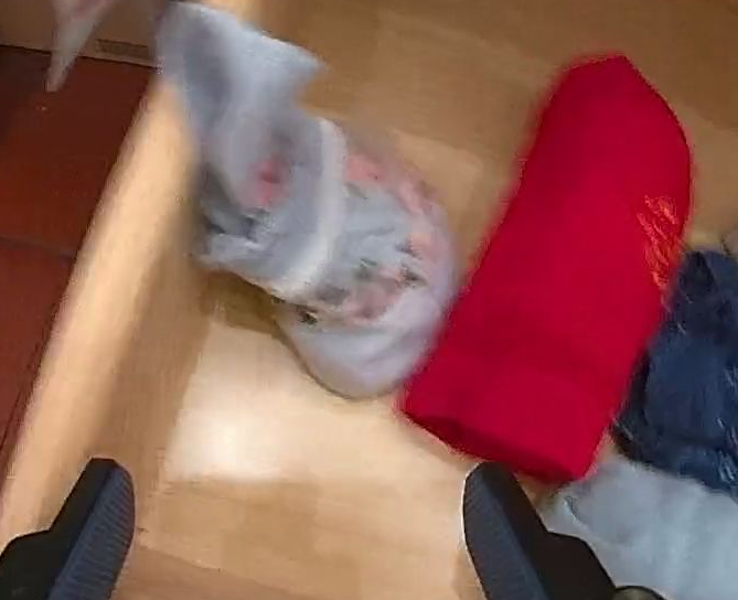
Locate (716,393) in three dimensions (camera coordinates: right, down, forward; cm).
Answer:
(11.1, 3.0, 19.4)

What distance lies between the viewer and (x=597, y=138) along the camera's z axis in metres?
0.189

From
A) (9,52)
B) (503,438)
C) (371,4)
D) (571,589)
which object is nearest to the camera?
(571,589)

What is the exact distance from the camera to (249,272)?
0.163 m

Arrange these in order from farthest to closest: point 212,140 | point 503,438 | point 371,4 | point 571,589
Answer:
point 371,4, point 503,438, point 212,140, point 571,589

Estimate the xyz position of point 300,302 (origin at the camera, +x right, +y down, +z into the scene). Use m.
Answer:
(-0.017, 0.001, 0.170)

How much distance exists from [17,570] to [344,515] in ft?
0.415

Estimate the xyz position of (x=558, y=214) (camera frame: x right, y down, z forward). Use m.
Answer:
(0.054, -0.024, 0.185)

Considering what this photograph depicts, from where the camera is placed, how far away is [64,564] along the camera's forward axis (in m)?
0.078

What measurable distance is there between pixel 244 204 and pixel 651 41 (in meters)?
0.209

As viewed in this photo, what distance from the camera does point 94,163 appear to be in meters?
0.540

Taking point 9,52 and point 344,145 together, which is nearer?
point 344,145

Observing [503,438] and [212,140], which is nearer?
[212,140]

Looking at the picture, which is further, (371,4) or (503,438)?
(371,4)

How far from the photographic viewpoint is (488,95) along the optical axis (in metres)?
0.240

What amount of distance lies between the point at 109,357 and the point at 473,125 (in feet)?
0.520

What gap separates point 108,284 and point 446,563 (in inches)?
5.06

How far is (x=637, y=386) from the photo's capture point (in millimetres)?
201

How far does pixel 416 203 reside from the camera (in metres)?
0.190

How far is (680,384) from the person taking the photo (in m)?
0.194

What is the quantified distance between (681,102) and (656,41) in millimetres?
30

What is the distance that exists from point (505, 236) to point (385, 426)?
0.218ft

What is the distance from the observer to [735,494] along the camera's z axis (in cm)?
17.9
